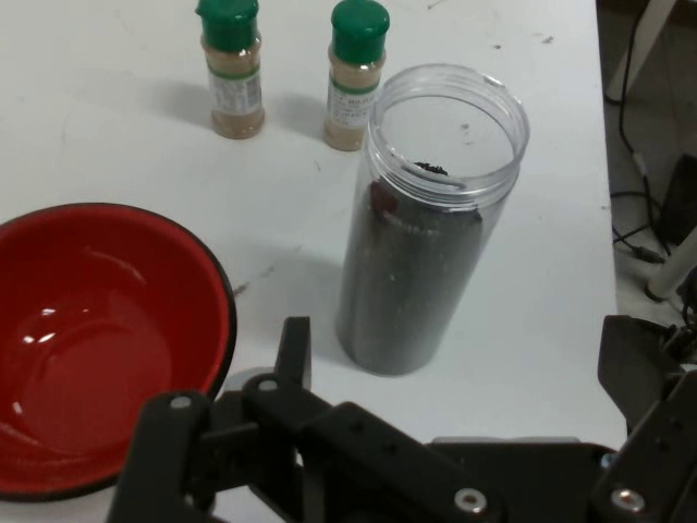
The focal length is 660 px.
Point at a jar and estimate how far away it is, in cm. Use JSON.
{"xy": [447, 138], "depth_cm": 28.1}
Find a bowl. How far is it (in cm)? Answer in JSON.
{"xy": [117, 304], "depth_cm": 37.7}
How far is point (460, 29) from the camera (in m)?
0.56
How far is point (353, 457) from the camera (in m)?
0.11
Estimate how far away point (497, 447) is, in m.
0.12
